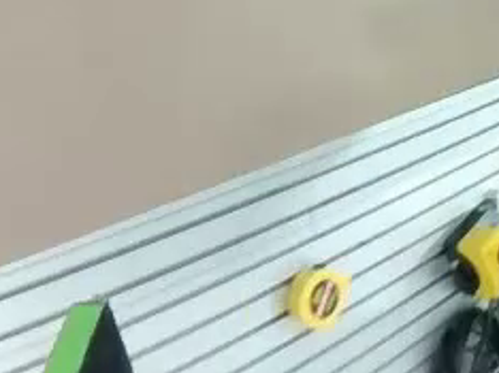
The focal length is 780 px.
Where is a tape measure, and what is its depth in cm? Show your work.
Position in the image: (320, 293)
Endpoints: (308, 326), (327, 269)
Apparent size = √((327 - 308)² + (326 - 269)²) = 60 px
Actual size ≈ 5.7 cm
Depth = focal length · actual size / apparent size = 780 · 5.7 / 60 = 74.1 cm
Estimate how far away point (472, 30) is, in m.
0.686
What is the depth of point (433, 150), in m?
0.873
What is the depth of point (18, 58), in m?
0.395
